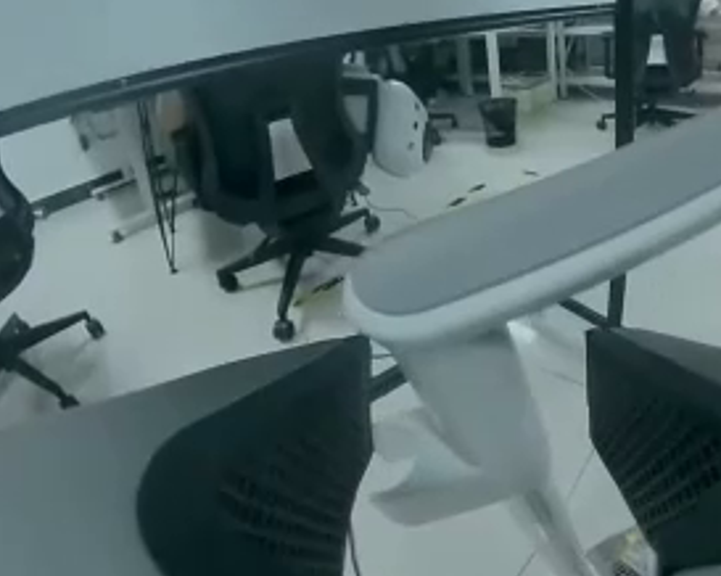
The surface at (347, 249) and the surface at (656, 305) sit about 1002 mm from each other.
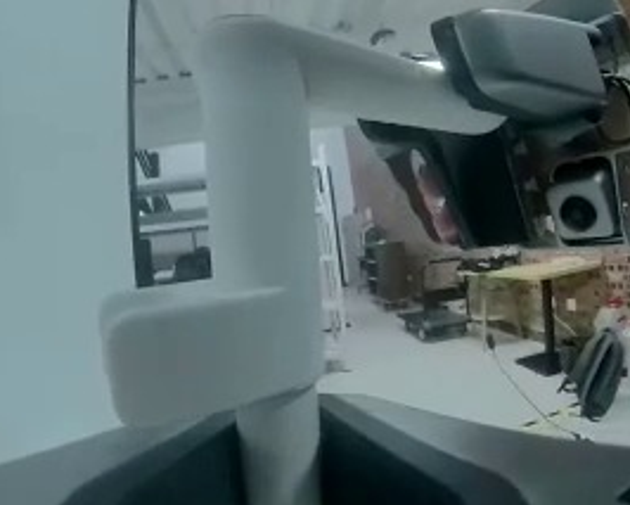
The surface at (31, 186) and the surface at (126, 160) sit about 212 mm from each other.
